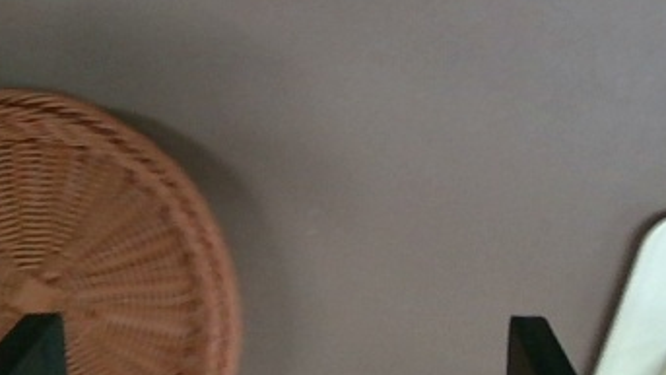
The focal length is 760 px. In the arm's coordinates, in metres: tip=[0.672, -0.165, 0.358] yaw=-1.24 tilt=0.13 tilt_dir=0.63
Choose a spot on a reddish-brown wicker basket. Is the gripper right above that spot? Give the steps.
Reddish-brown wicker basket: at (0, 206)
Spot straight below the gripper: (348, 136)
Gap right in the image ≈ -0.237 m
Gap up in the image ≈ -0.047 m
Image right, in the arm's axes = (cos(yaw), sin(yaw)) = (cos(-1.24), sin(-1.24)) = (0.325, -0.946)
Image up, in the arm's axes = (-sin(yaw), cos(yaw)) = (0.946, 0.325)
Move = gap right × image right + gap up × image up = -0.237 × (0.325, -0.946) + (-0.047) × (0.946, 0.325) = (-0.121, 0.209) m
Target = tip + move = (0.672, -0.165) + (-0.121, 0.209) = (0.551, 0.044) m
Length of the move = √((-0.121)² + 0.209²) = 0.241 m
Lined up (within 0.02 m)? 0.241 ≥ 0.02, so no
